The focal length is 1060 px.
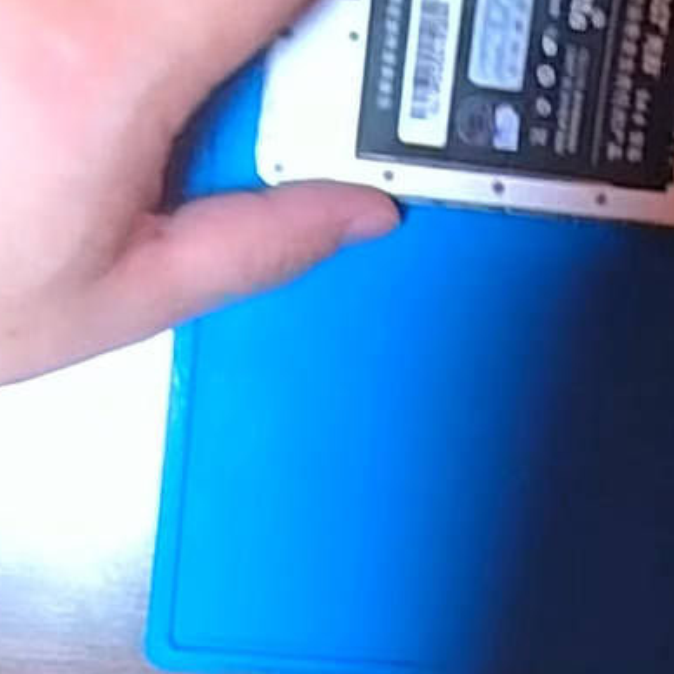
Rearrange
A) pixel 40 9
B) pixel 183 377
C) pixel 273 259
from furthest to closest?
pixel 183 377 → pixel 273 259 → pixel 40 9

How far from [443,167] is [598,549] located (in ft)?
0.355

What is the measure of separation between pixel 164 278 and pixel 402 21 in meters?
0.080

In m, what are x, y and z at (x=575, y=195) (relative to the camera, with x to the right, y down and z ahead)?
(0.055, -0.032, 0.239)

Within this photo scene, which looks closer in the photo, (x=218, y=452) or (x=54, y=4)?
(x=54, y=4)

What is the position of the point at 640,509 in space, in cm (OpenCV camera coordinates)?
(7.9, 4.5, 27.2)

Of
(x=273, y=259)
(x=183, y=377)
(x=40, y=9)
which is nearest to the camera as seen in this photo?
(x=40, y=9)

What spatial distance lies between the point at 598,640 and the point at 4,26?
0.204 m

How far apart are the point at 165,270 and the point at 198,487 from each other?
62mm

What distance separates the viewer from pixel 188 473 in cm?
25.2

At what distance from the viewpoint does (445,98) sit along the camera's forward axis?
238mm

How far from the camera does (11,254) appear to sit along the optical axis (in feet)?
0.613

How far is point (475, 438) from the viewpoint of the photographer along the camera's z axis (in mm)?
260

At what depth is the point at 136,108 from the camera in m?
0.181

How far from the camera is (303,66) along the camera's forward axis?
0.761 feet

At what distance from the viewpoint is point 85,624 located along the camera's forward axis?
0.847 ft

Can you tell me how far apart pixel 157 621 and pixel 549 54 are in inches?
6.33

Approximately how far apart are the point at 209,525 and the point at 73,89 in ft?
0.385

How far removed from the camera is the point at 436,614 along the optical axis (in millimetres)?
262

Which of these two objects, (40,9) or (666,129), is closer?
(40,9)

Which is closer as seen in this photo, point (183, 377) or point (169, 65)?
point (169, 65)

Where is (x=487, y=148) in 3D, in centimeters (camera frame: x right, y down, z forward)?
(3.5, -4.3, 24.0)

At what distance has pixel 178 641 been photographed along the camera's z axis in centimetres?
25.5
